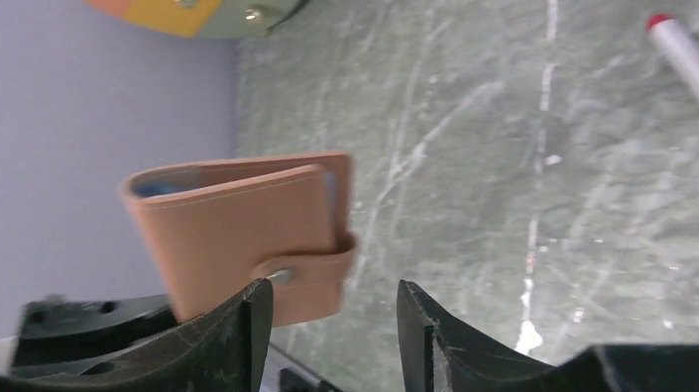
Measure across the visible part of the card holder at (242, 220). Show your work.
Physical size ≈ 7.9 cm
Opposite edges: (148, 250), (352, 235)
Size in the image = √((352 − 148)² + (250 − 235)²) = 205 px
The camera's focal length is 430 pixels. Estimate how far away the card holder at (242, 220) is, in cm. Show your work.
Distance = focal length × physical size ÷ size in the image = 430 × 7.9 ÷ 205 = 16.6 cm
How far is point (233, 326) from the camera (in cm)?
10.3
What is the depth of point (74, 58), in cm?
55.0
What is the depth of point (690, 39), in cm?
21.9
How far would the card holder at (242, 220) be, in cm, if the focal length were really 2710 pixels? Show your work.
Distance = focal length × physical size ÷ size in the image = 2710 × 7.9 ÷ 205 = 104.4 cm
